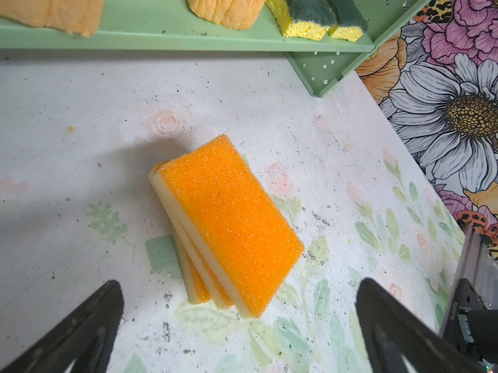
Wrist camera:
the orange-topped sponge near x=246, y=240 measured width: 7.0cm
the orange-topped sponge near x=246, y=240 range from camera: 17.8cm
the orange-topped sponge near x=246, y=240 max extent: 11.4cm
